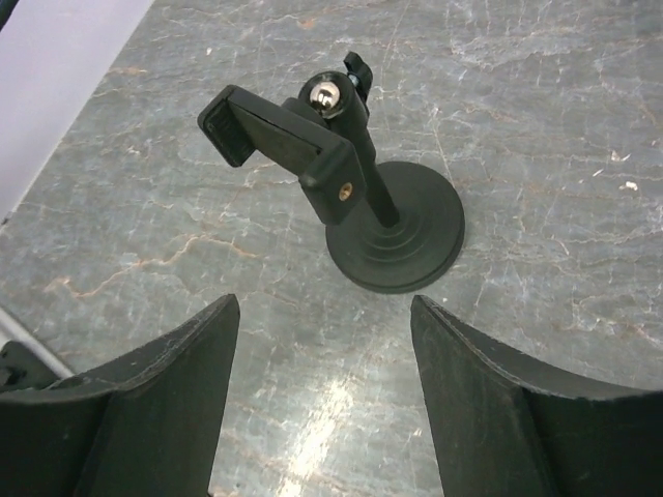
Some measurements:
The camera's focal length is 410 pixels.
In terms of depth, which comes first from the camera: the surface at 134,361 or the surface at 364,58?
The surface at 134,361.
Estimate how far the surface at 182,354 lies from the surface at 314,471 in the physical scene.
24.7 cm.
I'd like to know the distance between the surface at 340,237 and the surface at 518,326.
14.8 cm.
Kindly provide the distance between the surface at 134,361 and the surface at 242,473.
27.1 cm.
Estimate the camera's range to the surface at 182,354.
9.3 cm.
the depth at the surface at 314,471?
29.6 cm.
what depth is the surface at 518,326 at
28.3 cm.
